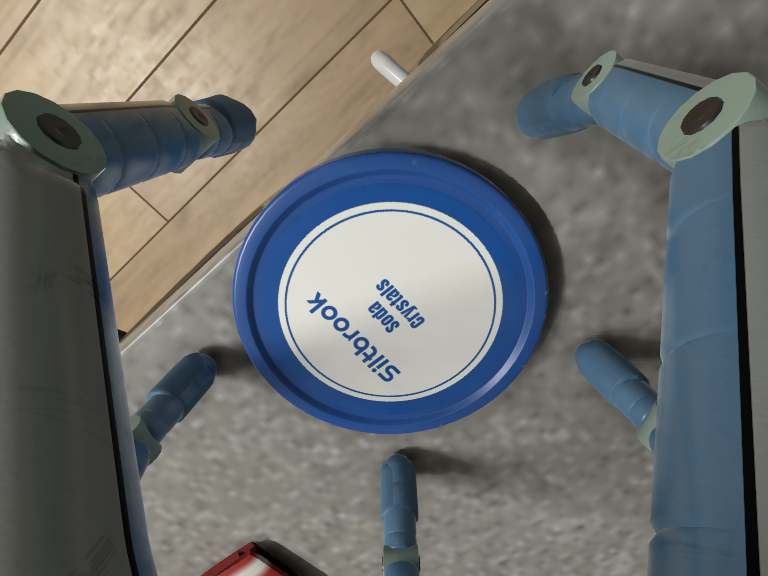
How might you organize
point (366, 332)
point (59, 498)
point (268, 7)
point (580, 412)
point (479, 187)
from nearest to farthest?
point (59, 498)
point (479, 187)
point (366, 332)
point (580, 412)
point (268, 7)

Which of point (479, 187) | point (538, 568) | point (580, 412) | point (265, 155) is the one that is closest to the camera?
point (479, 187)

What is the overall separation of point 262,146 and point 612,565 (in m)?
0.984

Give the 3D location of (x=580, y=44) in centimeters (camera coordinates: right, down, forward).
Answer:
(5.7, -7.1, 14.2)

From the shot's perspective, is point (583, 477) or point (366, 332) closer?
point (366, 332)

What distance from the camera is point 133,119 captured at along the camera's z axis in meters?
0.084

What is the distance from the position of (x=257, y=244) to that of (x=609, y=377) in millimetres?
126

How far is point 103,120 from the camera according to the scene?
0.076 metres

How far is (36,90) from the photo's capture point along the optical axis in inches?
38.98

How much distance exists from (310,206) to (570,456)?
0.153m

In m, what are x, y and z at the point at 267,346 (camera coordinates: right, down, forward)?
(-0.042, 0.021, 0.177)

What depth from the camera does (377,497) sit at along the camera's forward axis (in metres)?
0.220

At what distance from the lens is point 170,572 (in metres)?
0.242

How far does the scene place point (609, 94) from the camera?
95mm

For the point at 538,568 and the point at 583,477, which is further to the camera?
the point at 538,568

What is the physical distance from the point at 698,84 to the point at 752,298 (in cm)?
4.3

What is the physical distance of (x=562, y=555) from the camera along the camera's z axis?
23.7 cm

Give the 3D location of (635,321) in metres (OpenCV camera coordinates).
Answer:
(0.094, 0.013, 0.181)

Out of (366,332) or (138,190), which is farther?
(138,190)

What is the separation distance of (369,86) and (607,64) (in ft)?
3.146

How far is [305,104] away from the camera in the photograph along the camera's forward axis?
39.48 inches

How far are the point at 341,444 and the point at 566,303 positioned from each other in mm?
108

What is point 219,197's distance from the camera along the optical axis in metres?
1.085
